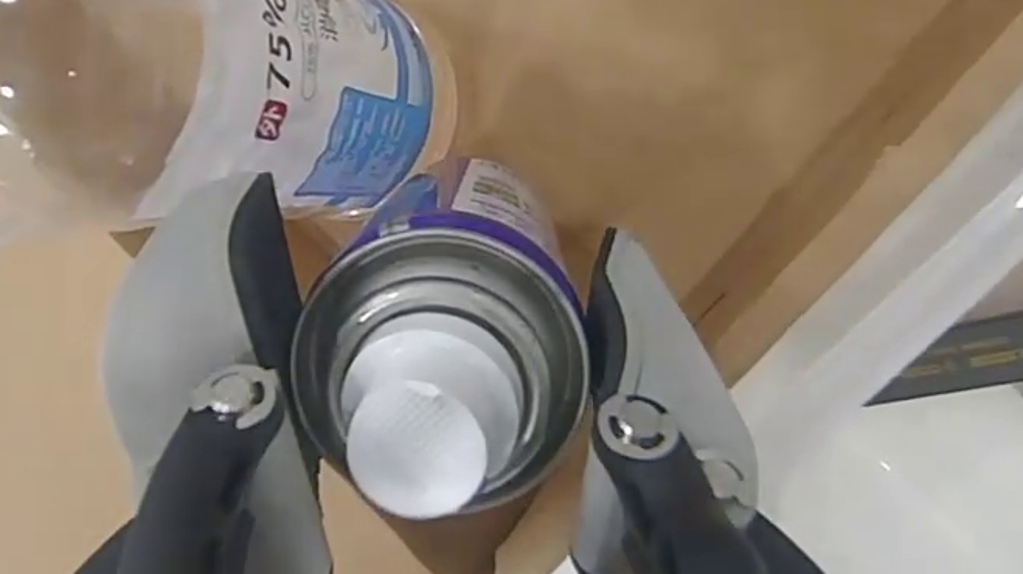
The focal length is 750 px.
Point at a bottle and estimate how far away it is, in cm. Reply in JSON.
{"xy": [30, 39], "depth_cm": 9.8}
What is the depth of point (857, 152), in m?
0.175
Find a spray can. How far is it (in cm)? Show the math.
Pixel: (436, 359)
Endpoints: (351, 247), (561, 449)
Size in pixels = √((561 − 351)² + (449 − 247)²) = 291 px
Real size ≈ 4.3 cm
Depth = focal length × real size ÷ size in pixels = 750 × 4.3 ÷ 291 = 11.1 cm
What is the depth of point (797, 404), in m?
0.109
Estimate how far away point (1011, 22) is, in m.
0.120
